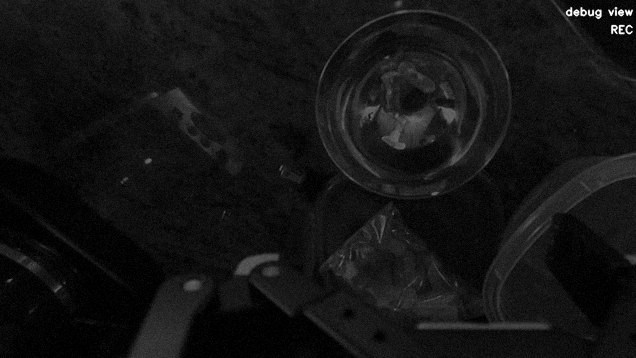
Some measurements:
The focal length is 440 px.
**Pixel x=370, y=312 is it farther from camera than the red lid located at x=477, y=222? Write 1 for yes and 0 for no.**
0

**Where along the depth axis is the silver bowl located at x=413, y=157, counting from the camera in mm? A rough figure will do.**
290

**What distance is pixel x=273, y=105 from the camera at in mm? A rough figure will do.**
350

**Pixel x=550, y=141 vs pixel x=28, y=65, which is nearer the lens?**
pixel x=550, y=141

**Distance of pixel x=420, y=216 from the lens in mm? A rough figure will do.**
355

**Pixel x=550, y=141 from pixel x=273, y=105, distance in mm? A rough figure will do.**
216

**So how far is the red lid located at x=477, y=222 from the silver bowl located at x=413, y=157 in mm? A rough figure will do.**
101

